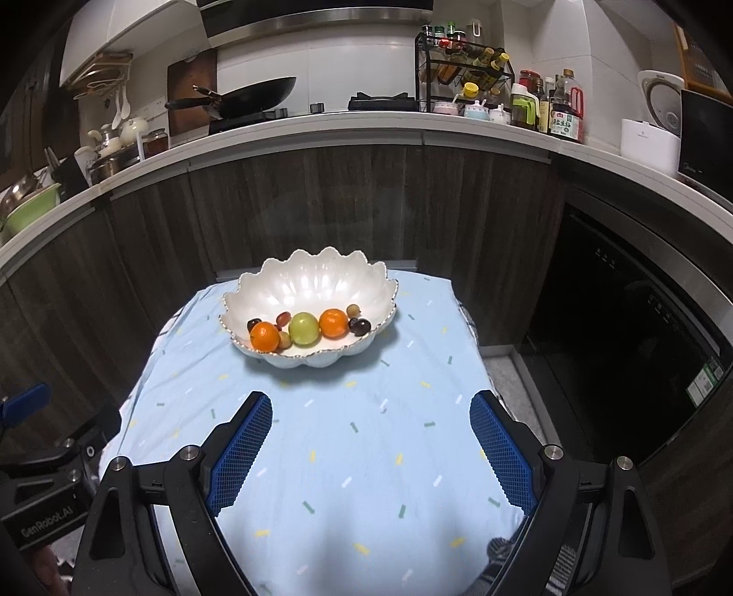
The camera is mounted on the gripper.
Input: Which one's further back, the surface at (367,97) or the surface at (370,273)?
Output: The surface at (367,97).
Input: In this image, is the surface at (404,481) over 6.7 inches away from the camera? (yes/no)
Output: Yes.
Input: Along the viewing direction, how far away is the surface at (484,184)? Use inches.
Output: 24.1 inches.
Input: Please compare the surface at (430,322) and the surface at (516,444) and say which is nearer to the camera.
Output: The surface at (516,444).
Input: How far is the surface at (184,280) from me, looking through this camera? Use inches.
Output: 29.6 inches.
